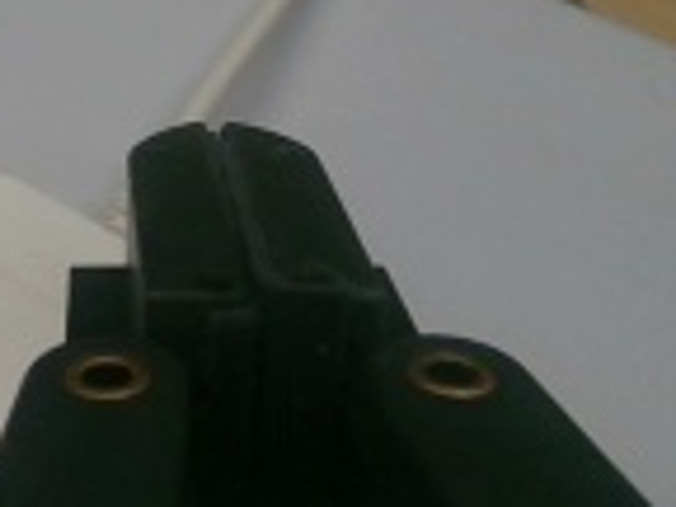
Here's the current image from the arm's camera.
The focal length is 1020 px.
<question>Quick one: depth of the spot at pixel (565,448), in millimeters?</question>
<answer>70</answer>
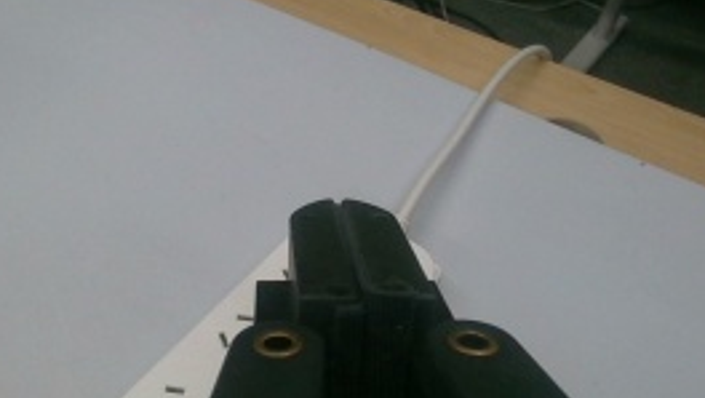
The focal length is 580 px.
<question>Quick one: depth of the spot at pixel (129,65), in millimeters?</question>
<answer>403</answer>
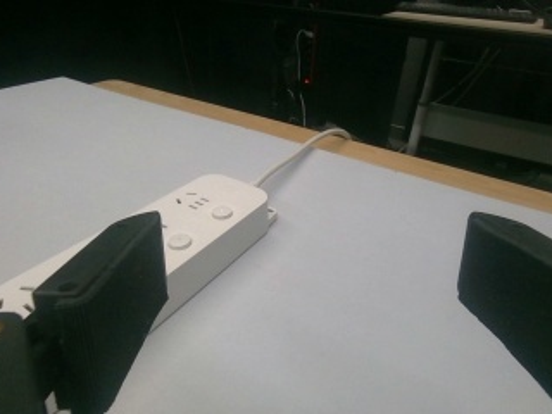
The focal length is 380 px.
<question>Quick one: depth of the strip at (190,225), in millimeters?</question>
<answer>256</answer>
